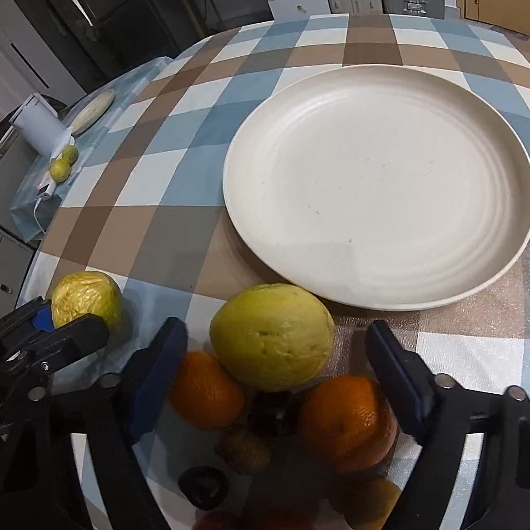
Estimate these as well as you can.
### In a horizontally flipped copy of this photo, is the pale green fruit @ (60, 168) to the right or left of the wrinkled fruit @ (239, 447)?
right

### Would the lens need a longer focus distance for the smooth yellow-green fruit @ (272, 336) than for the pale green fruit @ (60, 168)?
no

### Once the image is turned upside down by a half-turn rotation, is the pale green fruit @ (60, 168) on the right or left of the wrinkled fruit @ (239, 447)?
right

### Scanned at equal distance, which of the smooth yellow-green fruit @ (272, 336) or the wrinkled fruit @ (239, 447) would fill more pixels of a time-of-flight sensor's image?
the smooth yellow-green fruit

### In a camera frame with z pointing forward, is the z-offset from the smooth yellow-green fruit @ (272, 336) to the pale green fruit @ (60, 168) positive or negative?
positive

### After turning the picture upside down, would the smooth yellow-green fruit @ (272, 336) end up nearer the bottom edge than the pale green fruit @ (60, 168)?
no

